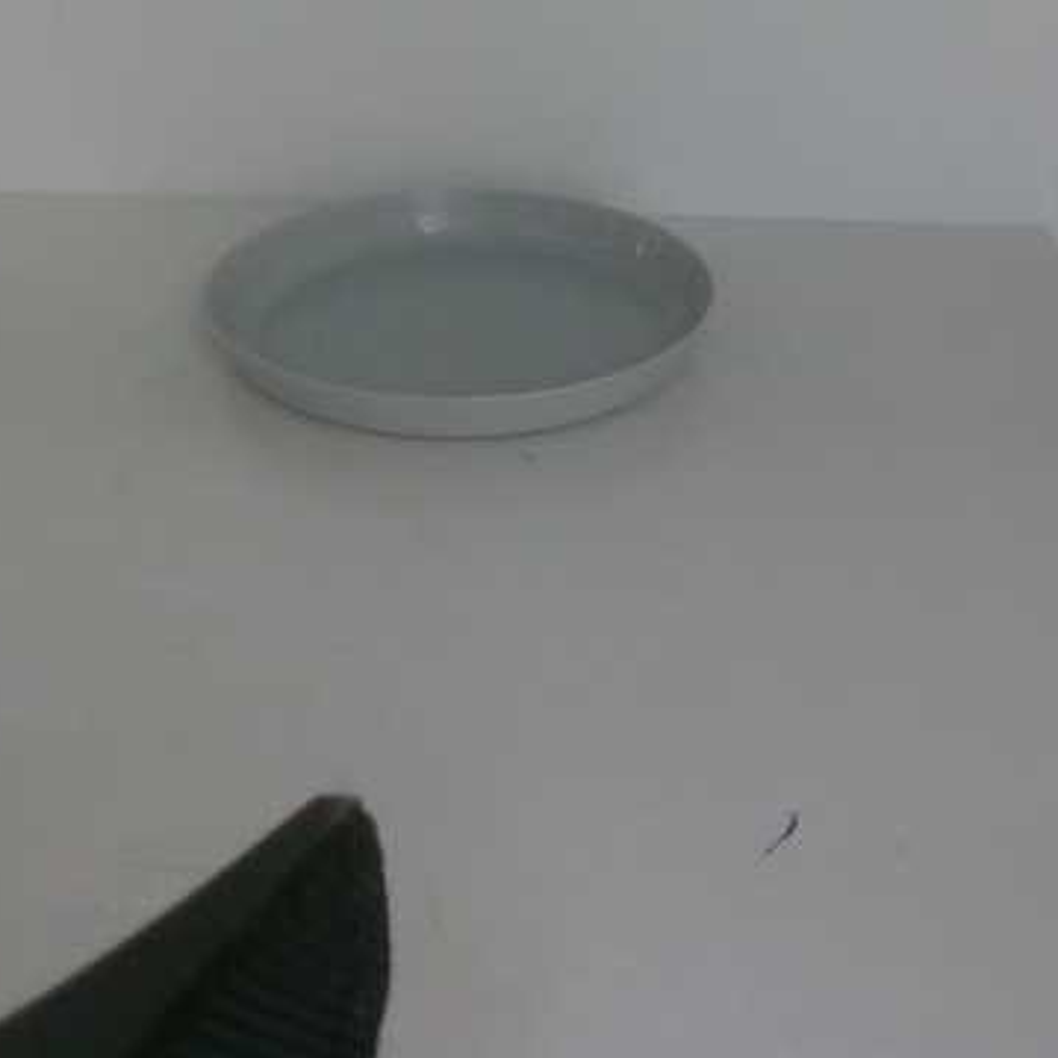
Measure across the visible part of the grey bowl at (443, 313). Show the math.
True size ~ 18.1 cm
Opposite edges: (210, 315), (705, 315)
Size in the image = 705 - 210 = 495 px
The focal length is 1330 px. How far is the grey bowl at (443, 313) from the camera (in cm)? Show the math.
Distance = focal length * true size / size in the image = 1330 * 18.1 / 495 = 48.6 cm
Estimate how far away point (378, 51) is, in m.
0.576
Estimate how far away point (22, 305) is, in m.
0.512
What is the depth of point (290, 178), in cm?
60.8
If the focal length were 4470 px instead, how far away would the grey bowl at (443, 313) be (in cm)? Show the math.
Distance = focal length * true size / size in the image = 4470 * 18.1 / 495 = 163.4 cm
